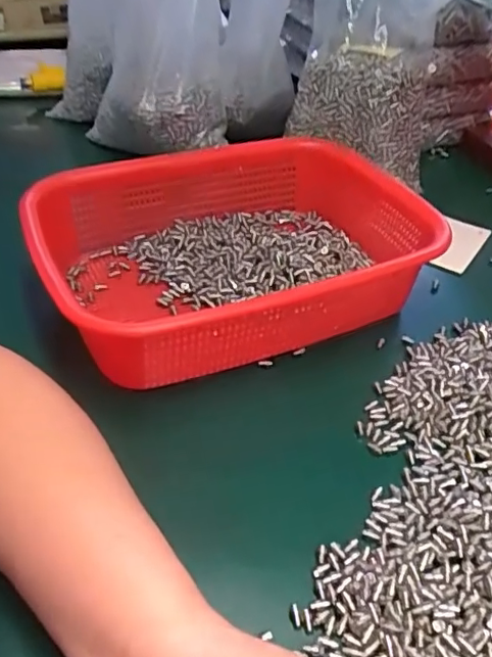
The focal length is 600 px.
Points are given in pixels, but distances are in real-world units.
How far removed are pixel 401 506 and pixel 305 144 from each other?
345 millimetres

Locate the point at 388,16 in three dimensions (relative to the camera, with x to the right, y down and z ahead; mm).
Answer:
(139, -303, 577)

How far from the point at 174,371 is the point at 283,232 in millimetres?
213

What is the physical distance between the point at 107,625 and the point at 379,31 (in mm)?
541

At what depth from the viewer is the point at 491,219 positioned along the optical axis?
0.605 m

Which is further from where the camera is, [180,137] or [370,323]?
[180,137]

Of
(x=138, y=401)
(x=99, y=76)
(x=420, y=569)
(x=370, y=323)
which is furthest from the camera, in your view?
(x=99, y=76)

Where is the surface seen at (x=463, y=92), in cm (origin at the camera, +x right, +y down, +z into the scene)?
(25.2, -27.3, 68.5)

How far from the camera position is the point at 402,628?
280mm

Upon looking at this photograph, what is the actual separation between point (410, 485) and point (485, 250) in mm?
297

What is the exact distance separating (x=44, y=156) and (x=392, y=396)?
602 millimetres

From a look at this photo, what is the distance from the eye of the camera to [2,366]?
320 millimetres

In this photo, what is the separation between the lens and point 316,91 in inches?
23.99

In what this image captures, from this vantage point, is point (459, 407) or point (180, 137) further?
point (180, 137)

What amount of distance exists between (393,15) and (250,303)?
0.385 m

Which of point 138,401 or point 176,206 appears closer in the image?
point 138,401

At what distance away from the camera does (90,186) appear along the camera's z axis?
0.504 meters

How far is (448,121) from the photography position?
69.7cm

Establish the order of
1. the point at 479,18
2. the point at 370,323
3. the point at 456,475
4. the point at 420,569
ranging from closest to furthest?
the point at 420,569
the point at 456,475
the point at 370,323
the point at 479,18

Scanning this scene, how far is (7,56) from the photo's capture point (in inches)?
37.07

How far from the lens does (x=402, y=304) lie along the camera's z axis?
46.5 cm

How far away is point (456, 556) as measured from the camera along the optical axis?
31.2 centimetres

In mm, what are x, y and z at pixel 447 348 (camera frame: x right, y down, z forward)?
(148, 15, 435)
